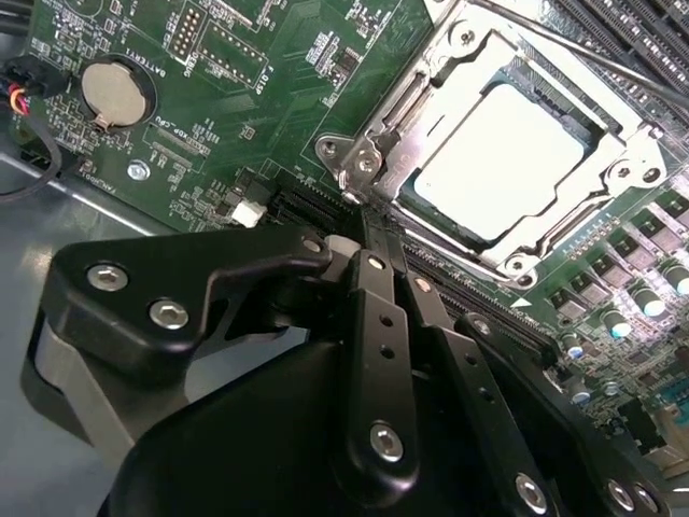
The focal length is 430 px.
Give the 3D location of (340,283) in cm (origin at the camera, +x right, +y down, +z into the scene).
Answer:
(0.0, 0.7, 11.2)

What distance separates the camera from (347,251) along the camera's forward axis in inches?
4.99

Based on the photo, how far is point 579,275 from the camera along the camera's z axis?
168 millimetres

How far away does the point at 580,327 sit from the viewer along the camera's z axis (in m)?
0.18

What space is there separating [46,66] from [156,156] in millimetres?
41

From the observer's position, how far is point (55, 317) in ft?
0.22

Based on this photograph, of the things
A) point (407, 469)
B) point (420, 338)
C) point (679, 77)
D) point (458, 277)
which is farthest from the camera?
point (458, 277)

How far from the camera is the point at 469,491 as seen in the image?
68mm

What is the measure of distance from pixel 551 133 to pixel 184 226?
5.24 inches

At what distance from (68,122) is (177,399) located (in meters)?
0.12

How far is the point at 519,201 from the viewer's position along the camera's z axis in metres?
0.14

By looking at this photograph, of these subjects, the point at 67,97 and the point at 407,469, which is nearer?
the point at 407,469

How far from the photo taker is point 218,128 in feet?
0.47

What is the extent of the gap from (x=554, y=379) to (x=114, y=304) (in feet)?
0.57

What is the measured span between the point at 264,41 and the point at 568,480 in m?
0.14

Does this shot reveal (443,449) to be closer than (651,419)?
Yes

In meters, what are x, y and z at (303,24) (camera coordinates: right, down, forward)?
(-0.012, -0.068, 0.124)

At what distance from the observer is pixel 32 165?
0.481 feet

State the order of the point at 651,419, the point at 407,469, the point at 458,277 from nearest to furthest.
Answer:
the point at 407,469 → the point at 458,277 → the point at 651,419

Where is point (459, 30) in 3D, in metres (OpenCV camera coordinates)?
(0.032, -0.063, 0.118)

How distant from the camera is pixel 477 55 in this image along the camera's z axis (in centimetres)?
12.0

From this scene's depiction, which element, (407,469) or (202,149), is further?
(202,149)

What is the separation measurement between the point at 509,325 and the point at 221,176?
5.19 inches
